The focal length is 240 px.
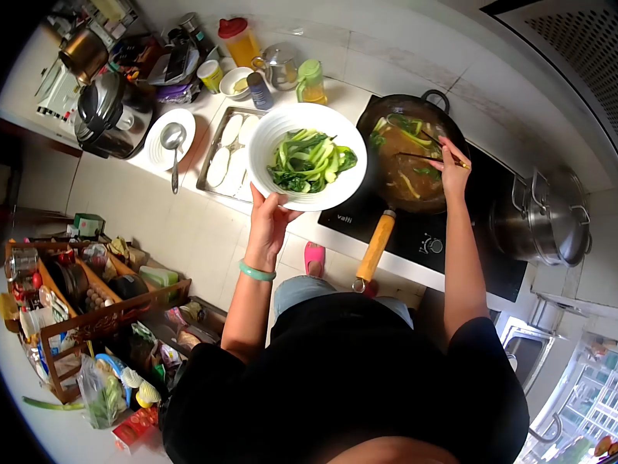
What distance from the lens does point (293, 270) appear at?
1.464 metres

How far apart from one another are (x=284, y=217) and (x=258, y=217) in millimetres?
65

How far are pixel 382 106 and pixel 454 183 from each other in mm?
285

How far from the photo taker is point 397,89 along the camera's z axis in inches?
25.07

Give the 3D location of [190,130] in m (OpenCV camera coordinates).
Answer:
(-0.382, -0.315, 0.633)

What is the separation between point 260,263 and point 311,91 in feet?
1.638

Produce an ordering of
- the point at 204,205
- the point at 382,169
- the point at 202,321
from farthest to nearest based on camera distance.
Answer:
the point at 204,205, the point at 202,321, the point at 382,169

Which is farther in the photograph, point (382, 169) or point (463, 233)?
point (382, 169)

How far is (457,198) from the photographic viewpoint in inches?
15.71

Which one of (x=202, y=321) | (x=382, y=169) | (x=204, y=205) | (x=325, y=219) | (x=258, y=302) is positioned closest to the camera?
(x=258, y=302)

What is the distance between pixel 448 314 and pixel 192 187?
2.395 feet

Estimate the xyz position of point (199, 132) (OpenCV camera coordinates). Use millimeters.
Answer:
(-371, -323, 675)

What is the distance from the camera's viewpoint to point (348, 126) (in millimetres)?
414

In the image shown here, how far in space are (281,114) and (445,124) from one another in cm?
43.9

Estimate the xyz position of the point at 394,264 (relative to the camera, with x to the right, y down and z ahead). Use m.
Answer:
(0.236, 0.091, 0.619)

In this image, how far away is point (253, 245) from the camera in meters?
0.370

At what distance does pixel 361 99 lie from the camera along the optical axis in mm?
661

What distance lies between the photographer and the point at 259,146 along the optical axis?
39.3cm

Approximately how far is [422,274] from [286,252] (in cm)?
97.3

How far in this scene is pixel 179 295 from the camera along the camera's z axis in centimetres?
133.7

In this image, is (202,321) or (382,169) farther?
(202,321)

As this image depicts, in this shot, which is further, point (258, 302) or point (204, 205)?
point (204, 205)

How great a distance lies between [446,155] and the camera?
42.2 cm
